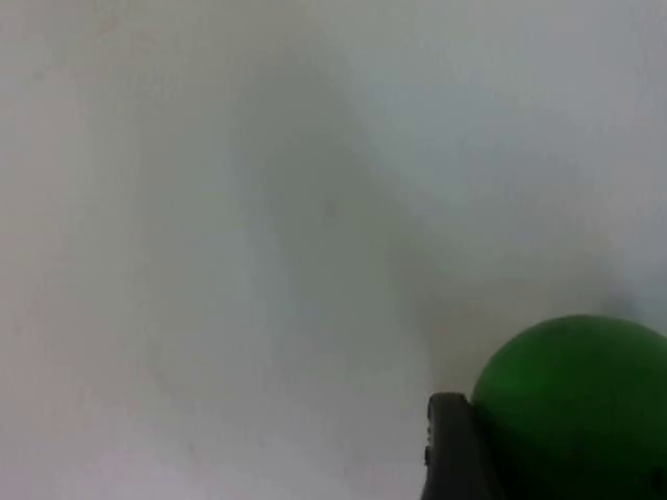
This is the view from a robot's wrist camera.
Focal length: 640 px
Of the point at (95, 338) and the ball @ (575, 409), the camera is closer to the ball @ (575, 409).
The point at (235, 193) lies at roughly 0.135 metres from the camera.
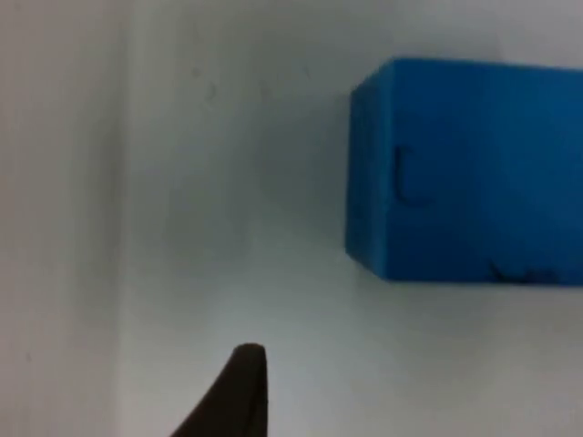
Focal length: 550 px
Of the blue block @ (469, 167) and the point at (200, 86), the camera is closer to the blue block @ (469, 167).
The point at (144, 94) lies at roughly 0.168 metres from the camera.
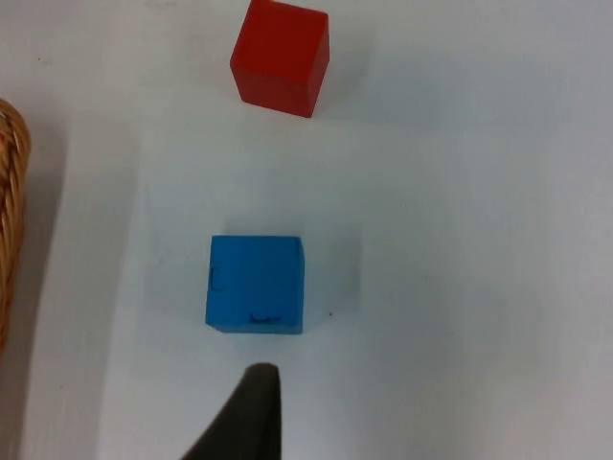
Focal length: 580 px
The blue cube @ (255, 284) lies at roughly 0.311 metres from the camera.
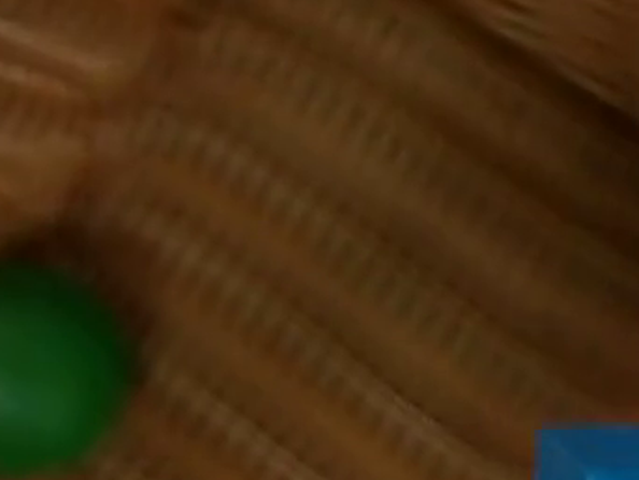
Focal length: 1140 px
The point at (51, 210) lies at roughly 0.249 metres from the camera.
